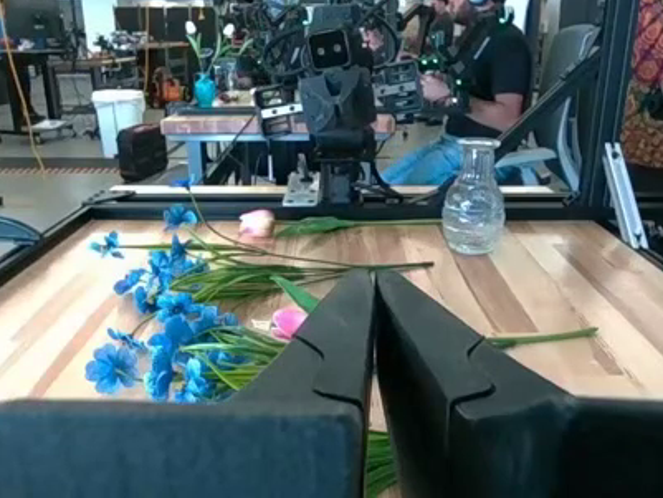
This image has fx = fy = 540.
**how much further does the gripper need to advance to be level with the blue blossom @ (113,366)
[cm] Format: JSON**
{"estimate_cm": 23.2}

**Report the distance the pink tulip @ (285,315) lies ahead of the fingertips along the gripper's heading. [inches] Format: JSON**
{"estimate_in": 11.6}

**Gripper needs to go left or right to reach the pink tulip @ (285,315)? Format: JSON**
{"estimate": "left"}

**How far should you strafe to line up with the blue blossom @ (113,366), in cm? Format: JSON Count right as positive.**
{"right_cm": -16.9}

